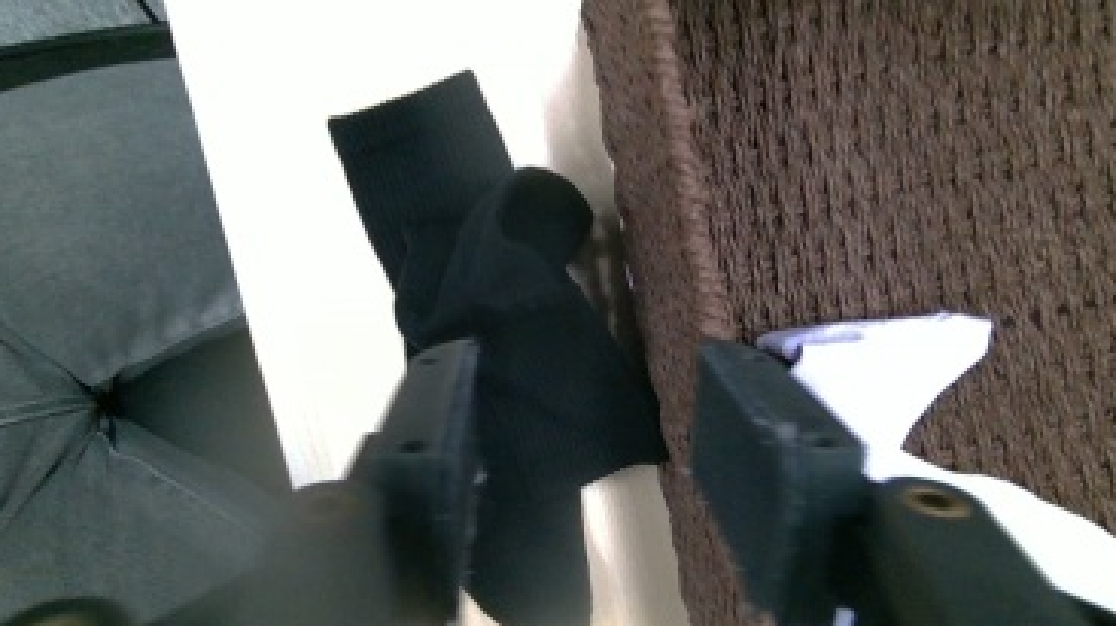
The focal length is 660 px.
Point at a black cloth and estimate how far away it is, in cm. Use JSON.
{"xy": [576, 396], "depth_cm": 28.2}
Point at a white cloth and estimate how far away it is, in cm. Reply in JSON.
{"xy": [877, 366], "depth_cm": 26.9}
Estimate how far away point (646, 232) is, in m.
0.251
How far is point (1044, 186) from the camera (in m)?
0.294
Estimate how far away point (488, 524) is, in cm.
31.2
